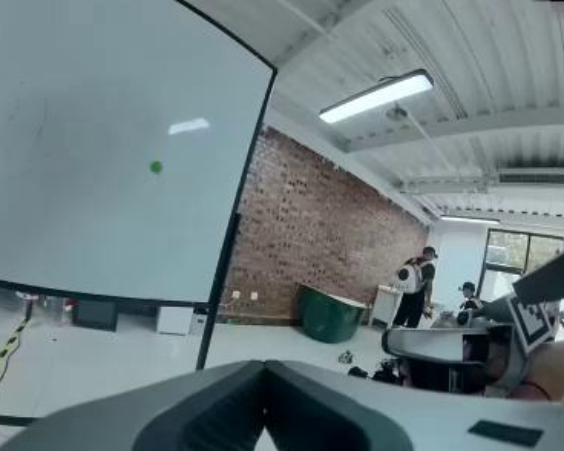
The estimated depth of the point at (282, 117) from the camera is 134.6 inches.
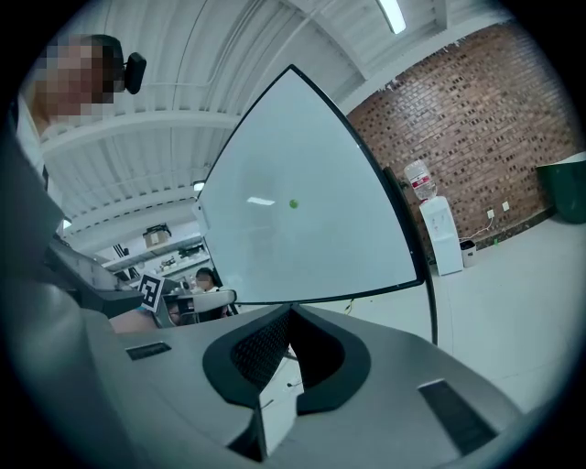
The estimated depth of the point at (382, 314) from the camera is 50.9 inches.
